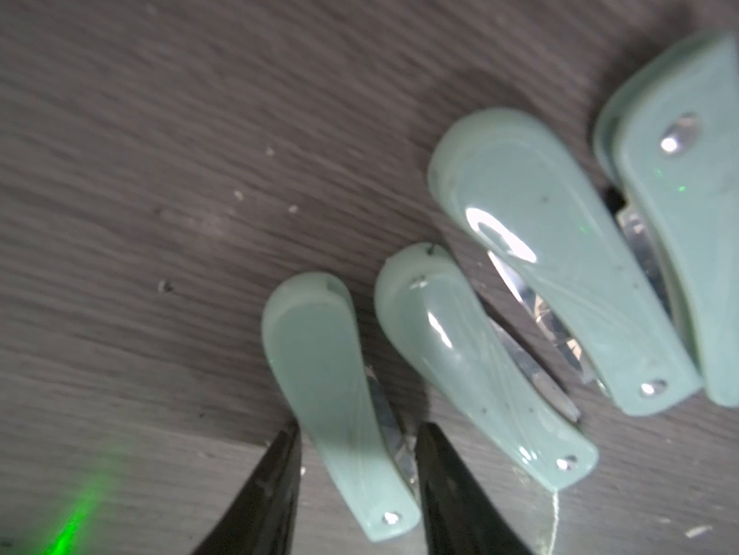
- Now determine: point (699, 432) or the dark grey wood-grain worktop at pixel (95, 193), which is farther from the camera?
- It's point (699, 432).
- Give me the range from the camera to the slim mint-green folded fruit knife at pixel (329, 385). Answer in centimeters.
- The depth is 7.3cm.
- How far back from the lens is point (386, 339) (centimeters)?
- Estimated at 8.0cm.
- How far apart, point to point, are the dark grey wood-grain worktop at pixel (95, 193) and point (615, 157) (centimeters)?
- That's roughly 10.0cm.
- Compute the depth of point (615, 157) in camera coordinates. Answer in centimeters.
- That's 6.2cm.
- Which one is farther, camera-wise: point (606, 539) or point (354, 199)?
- The more distant is point (606, 539).
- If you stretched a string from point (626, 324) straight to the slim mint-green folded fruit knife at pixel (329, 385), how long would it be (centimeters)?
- Somewhere around 7.0cm.
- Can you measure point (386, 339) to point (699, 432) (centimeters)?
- Just about 11.9cm.
